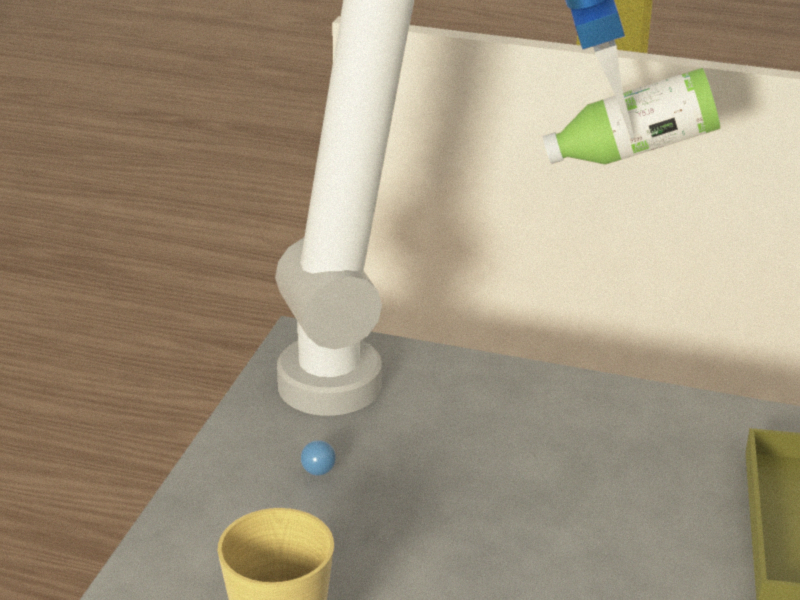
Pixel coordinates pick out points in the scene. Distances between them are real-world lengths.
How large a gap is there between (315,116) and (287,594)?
2729 mm

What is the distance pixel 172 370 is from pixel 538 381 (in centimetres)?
137.7

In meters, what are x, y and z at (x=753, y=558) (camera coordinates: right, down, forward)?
(0.308, 0.225, 1.295)

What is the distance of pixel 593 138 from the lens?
146.1 centimetres

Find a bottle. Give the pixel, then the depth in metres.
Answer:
(649, 120), 1.449 metres

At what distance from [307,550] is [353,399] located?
30.2 centimetres

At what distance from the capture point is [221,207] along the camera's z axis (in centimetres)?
333.0

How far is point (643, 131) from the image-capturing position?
57.22 inches

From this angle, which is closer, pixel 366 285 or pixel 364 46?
pixel 364 46

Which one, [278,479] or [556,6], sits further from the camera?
[556,6]

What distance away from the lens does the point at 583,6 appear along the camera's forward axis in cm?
140.2

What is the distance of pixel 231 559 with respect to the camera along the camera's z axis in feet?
3.805

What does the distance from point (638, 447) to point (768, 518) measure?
14.9 centimetres

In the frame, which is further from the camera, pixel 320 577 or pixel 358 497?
pixel 358 497

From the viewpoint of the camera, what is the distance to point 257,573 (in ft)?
3.905

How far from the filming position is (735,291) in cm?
169.0

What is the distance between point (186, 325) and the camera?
2912 millimetres

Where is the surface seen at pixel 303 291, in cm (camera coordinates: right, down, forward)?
(-9.1, -0.8, 140.9)
